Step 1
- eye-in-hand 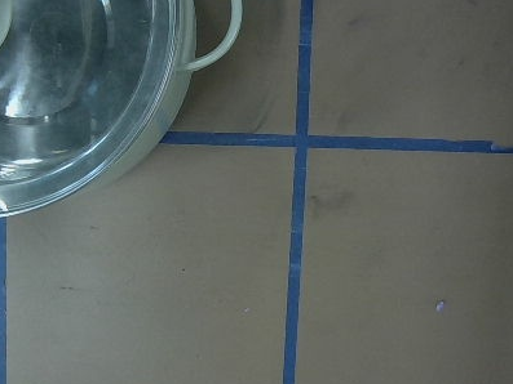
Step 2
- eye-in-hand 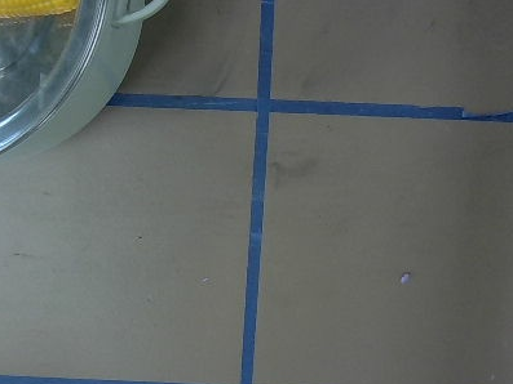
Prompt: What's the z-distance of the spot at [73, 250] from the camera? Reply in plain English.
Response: The camera is 0.47 m from the spot at [73, 250].

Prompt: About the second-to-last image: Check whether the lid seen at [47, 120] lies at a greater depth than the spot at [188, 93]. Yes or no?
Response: no

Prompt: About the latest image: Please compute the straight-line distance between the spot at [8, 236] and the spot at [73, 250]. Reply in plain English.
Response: My estimate is 0.05 m.

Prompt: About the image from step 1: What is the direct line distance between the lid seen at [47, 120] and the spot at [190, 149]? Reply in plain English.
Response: The distance is about 0.13 m.

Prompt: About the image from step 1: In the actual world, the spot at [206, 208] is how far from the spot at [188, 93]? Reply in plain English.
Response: They're about 0.09 m apart.

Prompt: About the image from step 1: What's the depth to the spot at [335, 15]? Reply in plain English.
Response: It's about 0.47 m away.

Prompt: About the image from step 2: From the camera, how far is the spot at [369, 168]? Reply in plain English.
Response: Its depth is about 0.47 m.

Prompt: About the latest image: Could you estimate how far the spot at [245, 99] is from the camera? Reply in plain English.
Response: 0.46 m.

